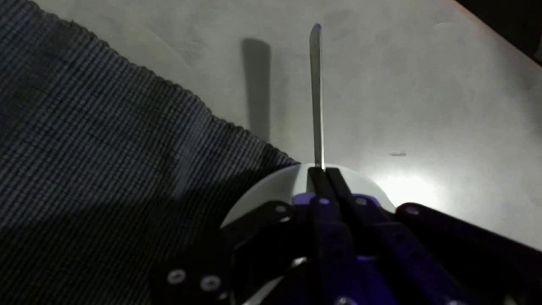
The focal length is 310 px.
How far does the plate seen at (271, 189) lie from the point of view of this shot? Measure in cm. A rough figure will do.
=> 18
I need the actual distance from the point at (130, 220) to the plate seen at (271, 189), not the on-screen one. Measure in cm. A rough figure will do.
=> 8
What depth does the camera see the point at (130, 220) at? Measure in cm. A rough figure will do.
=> 16
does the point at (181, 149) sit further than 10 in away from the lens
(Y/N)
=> N.
